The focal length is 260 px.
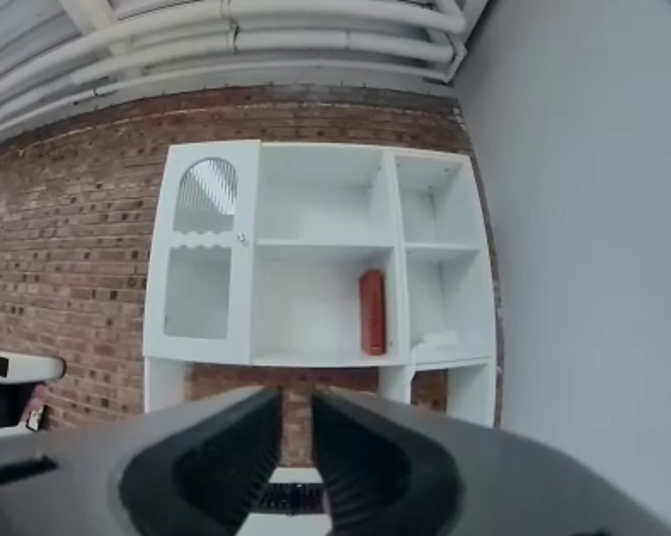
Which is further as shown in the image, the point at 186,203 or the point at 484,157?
the point at 484,157

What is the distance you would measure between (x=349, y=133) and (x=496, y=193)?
72.5 cm

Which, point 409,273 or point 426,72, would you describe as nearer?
point 409,273

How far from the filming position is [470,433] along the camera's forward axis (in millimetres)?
69

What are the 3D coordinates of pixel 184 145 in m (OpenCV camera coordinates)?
(-0.460, -0.384, 0.669)

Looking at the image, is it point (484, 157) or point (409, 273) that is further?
point (484, 157)

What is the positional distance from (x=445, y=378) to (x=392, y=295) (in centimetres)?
49.9

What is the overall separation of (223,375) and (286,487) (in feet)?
1.485

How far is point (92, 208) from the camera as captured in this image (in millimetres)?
873

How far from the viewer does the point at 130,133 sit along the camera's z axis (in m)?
0.965

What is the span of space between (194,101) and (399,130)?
1.041 metres

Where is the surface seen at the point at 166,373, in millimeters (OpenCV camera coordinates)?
(-499, 322, 640)

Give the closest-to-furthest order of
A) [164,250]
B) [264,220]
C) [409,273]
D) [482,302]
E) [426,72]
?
[164,250] → [482,302] → [264,220] → [409,273] → [426,72]

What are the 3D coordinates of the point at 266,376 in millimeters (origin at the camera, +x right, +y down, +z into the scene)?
(-244, 398, 871)

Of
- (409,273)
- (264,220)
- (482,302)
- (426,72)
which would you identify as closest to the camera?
(482,302)

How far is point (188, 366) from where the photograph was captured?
830mm

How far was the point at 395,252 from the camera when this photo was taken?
0.710 meters

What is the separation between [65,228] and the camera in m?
0.837

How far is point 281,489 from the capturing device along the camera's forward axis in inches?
27.05

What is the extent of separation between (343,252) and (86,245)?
1.137m

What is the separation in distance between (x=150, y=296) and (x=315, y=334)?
53.3 centimetres

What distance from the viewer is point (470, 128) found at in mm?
1203

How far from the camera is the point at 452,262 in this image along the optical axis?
2.948 ft
